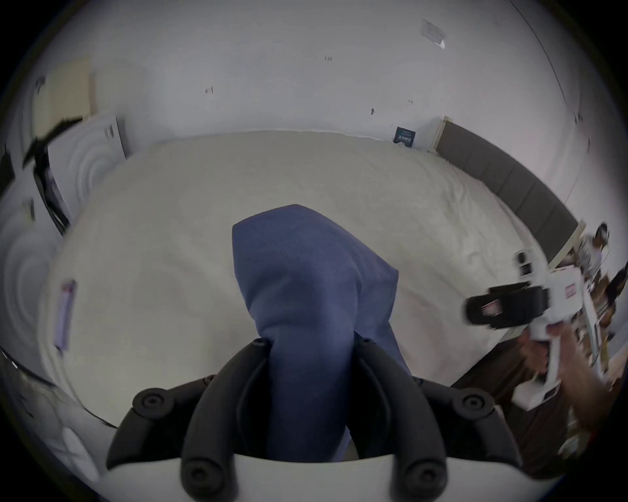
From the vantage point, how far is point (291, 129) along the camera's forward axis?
0.957 meters

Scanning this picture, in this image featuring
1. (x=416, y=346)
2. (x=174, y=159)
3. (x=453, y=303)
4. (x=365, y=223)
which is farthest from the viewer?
(x=174, y=159)

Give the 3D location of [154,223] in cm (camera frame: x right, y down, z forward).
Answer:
(-39.5, -7.0, 34.3)

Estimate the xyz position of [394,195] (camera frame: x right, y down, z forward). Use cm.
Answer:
(23.3, -16.4, 49.0)

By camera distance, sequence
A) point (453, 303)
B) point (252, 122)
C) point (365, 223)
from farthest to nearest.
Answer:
point (252, 122) → point (365, 223) → point (453, 303)

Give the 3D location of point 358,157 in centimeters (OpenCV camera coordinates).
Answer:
(17.6, -37.8, 67.1)

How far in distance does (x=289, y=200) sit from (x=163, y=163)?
73.1 cm

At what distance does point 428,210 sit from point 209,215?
1.878ft

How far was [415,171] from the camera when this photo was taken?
65.4cm

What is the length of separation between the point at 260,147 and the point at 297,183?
37.1 centimetres

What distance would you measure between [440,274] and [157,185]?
85.5 cm

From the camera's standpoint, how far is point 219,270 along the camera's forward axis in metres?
0.284

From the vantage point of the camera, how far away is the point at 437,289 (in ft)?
0.967

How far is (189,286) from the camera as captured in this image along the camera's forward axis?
0.259m

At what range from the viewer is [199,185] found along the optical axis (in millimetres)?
454

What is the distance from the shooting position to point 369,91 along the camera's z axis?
83.3 centimetres

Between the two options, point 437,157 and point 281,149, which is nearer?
point 281,149

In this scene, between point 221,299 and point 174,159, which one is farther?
point 174,159

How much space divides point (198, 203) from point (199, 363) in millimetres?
370

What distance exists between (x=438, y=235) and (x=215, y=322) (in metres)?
0.504

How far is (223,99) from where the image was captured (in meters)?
0.719

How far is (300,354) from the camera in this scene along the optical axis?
0.279 feet

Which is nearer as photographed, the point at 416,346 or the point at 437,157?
the point at 416,346
